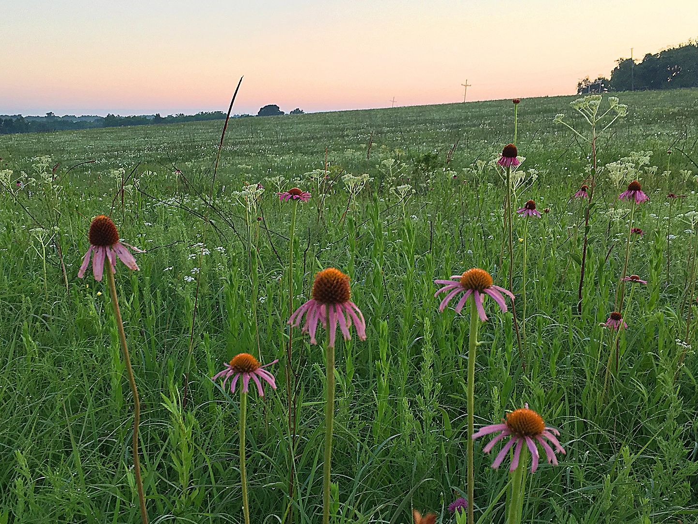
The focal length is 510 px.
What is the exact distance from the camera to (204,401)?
2.09 m

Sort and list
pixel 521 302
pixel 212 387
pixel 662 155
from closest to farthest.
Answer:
pixel 212 387, pixel 521 302, pixel 662 155

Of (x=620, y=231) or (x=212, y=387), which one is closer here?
(x=212, y=387)

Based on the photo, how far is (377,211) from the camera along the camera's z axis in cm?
394

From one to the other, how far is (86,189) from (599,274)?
7838mm

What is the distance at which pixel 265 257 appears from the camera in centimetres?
377

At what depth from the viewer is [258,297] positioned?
115 inches

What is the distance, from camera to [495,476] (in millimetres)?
1651

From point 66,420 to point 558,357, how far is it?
7.00 feet

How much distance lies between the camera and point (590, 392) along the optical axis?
2.06 metres

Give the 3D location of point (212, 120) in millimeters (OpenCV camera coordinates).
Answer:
(-15536, -16052, 57153)

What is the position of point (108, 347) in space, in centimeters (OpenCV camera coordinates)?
(-110, 39, 228)

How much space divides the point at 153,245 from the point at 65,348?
155cm

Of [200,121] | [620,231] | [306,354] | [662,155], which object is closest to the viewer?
[306,354]

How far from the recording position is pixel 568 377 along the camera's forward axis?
7.20 feet

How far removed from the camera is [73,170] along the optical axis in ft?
46.9

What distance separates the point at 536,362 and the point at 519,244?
72.8 inches

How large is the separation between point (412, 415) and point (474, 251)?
6.44ft

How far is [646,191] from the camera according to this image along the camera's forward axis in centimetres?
708

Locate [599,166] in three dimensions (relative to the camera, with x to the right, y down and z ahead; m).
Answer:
(4.52, -1.74, 9.72)

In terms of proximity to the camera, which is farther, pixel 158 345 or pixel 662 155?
pixel 662 155

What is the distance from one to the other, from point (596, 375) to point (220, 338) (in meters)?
1.74

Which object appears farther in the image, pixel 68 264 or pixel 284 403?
pixel 68 264
